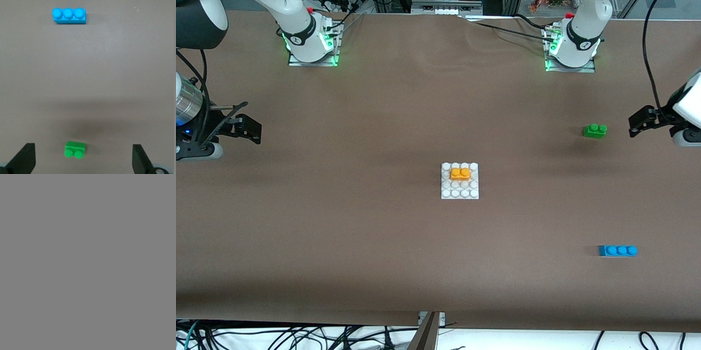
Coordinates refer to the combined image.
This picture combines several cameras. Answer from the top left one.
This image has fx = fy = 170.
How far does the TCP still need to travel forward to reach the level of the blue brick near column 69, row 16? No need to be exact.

0.33 metres

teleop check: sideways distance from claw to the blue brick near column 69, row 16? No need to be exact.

left by 0.06 metres

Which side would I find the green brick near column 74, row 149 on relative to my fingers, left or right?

left

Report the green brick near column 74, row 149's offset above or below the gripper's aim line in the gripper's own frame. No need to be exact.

down by 0.18 metres

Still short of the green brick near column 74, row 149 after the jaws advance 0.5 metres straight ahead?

no

